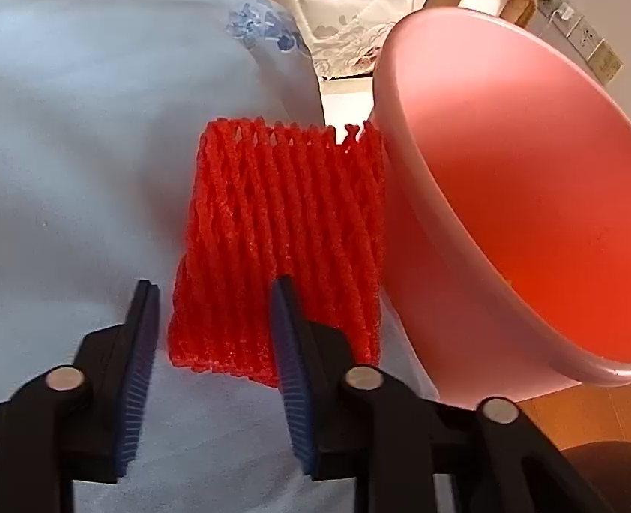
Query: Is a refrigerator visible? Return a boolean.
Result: false
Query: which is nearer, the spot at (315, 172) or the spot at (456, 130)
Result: the spot at (315, 172)
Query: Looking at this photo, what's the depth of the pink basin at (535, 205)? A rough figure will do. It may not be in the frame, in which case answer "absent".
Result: 33 cm
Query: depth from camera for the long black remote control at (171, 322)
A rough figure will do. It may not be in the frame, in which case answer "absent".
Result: absent
